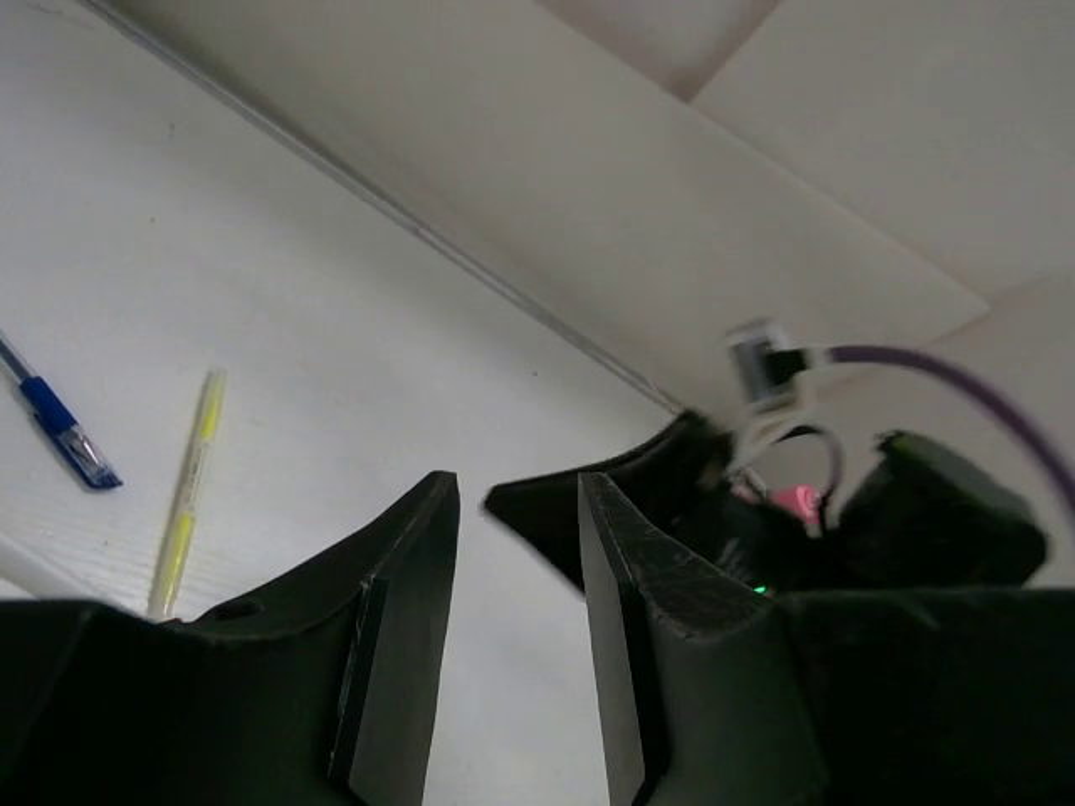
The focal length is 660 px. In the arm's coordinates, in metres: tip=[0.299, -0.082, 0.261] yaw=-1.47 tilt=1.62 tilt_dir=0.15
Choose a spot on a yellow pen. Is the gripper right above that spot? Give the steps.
Yellow pen: at (180, 524)
Where the gripper would land: (95, 733)
Gap right in the image: about -0.004 m
Gap up in the image: about 0.100 m
Image right, in the arm's axes = (cos(yaw), sin(yaw)) = (cos(-1.47), sin(-1.47)) = (0.101, -0.995)
Image up, in the arm's axes = (-sin(yaw), cos(yaw)) = (0.995, 0.101)
Move = gap right * image right + gap up * image up = -0.004 * (0.101, -0.995) + 0.100 * (0.995, 0.101) = (0.099, 0.014) m
New position = tip + move = (0.299, -0.082) + (0.099, 0.014) = (0.398, -0.068) m
Length of the move = sqrt(0.099^2 + 0.014^2) = 0.100 m
Lined up (within 0.02 m)? 0.100 >= 0.02, so no
